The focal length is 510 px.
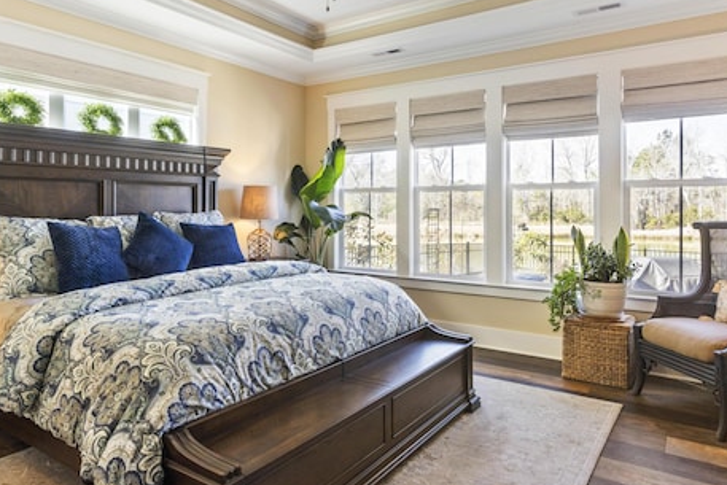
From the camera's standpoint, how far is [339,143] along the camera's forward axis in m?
5.06

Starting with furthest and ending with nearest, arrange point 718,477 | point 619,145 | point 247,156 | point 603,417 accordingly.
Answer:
point 247,156
point 619,145
point 603,417
point 718,477

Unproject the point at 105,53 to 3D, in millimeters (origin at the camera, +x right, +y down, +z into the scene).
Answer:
(-1992, -1462, 3768)

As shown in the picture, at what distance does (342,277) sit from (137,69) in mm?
2446

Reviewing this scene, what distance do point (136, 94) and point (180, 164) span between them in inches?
25.7

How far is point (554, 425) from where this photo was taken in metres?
3.04

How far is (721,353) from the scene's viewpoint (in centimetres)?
290

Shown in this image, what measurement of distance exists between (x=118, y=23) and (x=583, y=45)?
3.71 m

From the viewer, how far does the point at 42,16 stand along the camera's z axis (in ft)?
11.1

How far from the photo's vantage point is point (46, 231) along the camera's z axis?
303cm

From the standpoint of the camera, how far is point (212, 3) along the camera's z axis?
158 inches

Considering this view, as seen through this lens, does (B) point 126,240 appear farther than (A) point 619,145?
No

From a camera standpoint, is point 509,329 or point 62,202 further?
point 509,329

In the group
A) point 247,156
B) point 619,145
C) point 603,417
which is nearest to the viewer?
point 603,417

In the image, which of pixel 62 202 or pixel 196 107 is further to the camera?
pixel 196 107

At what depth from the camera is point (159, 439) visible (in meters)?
1.70

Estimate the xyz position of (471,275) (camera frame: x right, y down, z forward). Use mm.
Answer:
(998, 302, 4830)

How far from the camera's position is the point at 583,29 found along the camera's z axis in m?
4.09

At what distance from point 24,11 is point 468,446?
12.8 feet

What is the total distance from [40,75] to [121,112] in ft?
2.17

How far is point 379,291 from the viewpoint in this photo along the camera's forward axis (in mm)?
3126

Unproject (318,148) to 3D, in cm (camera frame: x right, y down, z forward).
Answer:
(-51, -106, 564)

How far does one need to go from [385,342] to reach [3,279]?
2.19 metres
